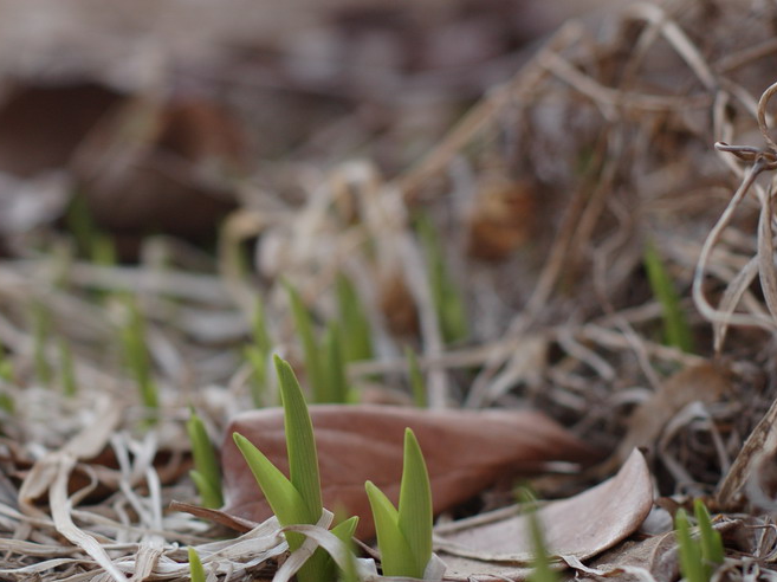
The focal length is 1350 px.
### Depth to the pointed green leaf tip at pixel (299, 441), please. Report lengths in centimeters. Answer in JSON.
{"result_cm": 25.4}

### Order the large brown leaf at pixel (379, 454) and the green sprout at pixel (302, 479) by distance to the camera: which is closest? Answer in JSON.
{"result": "green sprout"}

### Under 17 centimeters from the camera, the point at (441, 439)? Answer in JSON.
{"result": false}

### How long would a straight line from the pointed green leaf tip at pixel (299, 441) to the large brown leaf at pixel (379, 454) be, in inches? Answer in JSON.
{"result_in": 2.1}

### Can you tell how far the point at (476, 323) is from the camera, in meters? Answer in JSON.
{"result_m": 0.441}

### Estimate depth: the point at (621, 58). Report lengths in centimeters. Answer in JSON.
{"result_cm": 38.5}

